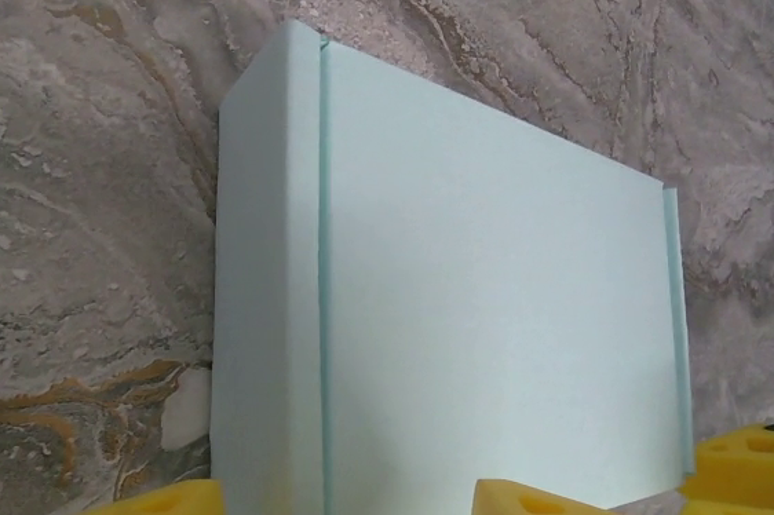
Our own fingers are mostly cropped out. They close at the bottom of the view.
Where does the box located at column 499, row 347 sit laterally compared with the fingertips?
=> Right: 3.6 centimeters
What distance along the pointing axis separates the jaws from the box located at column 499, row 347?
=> 4.3 centimeters
